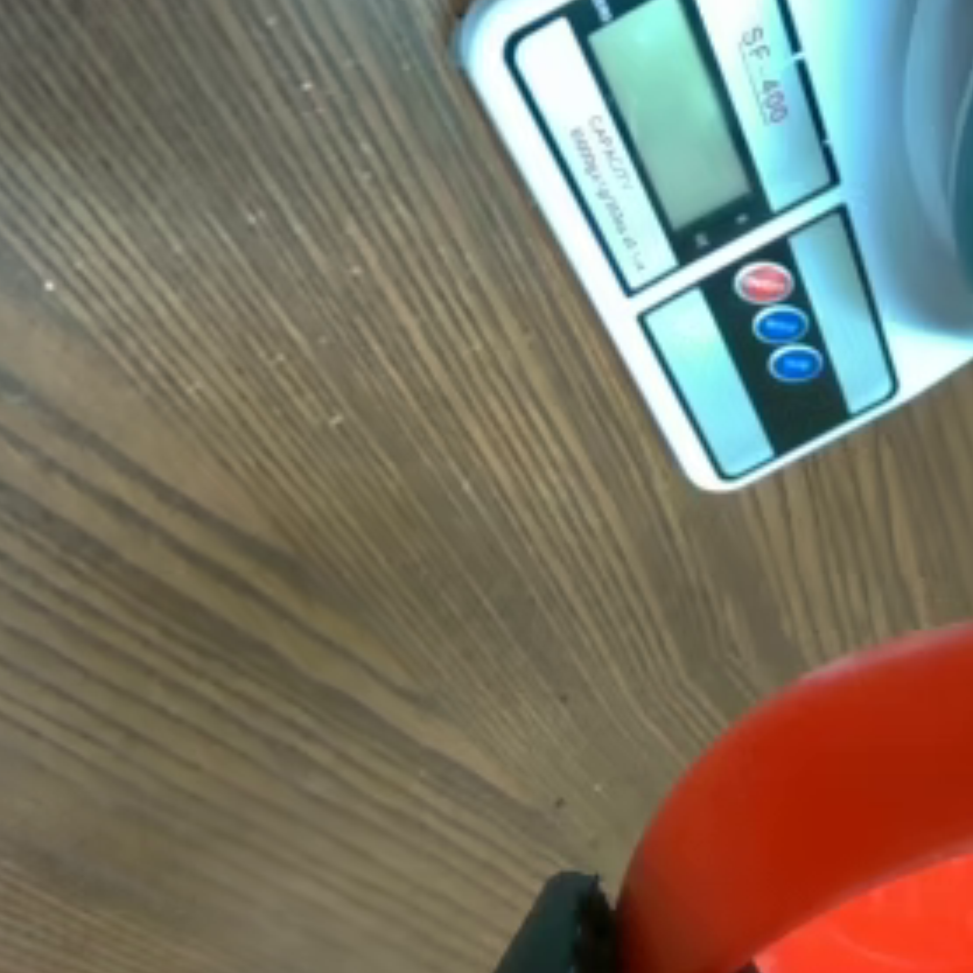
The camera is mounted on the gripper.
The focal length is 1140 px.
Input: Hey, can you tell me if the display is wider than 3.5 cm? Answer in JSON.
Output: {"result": false}
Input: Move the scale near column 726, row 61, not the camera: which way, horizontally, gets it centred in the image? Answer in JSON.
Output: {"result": "left"}
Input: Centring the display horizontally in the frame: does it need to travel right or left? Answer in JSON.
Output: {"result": "left"}
